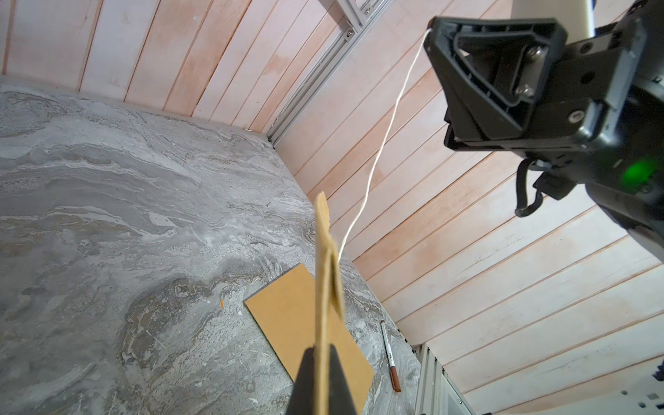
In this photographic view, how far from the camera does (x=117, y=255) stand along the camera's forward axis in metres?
0.274

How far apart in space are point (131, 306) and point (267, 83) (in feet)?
1.840

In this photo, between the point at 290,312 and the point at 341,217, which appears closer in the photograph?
the point at 290,312

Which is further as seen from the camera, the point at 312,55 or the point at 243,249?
the point at 312,55

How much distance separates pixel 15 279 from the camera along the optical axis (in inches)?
8.07

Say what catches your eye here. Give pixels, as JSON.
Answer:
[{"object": "white string", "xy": [381, 147]}]

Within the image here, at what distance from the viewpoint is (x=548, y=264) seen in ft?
1.968

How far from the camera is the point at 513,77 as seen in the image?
16.4 centimetres

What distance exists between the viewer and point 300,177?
2.644 ft

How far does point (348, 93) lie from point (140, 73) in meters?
0.484

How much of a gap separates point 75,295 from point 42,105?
25.1 centimetres

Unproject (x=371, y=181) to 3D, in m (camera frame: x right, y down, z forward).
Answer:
(0.109, -0.067, 0.735)

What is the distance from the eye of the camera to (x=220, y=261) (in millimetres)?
372

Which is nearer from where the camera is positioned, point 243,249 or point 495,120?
point 495,120

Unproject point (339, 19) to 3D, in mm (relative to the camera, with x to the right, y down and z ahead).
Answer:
(16, -439, 648)

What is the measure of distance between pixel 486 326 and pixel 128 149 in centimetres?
82.7

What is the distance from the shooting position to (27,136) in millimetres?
277

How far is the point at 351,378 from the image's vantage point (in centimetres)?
42.3
